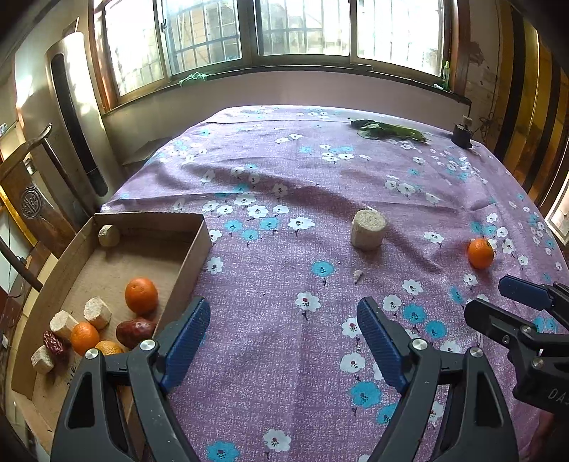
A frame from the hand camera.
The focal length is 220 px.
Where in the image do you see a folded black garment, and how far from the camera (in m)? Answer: This photo doesn't show any folded black garment.
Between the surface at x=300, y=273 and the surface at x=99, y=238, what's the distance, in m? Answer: Straight-line distance, the surface at x=300, y=273 to the surface at x=99, y=238: 0.258 m.
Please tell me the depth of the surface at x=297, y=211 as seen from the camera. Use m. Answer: The distance from the camera to the surface at x=297, y=211 comes out to 0.258 m.
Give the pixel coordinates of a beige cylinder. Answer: x=367, y=234
